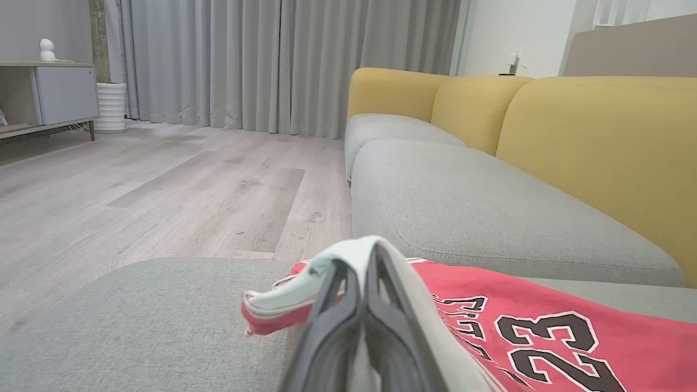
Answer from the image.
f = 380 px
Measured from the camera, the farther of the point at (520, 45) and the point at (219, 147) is the point at (219, 147).
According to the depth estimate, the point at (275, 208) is 1.65 m from the camera.
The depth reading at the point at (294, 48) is 3.43 m.
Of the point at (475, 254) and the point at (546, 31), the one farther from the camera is the point at (546, 31).
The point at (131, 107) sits 3.48 m from the camera.
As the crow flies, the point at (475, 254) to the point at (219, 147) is 2.49 m.
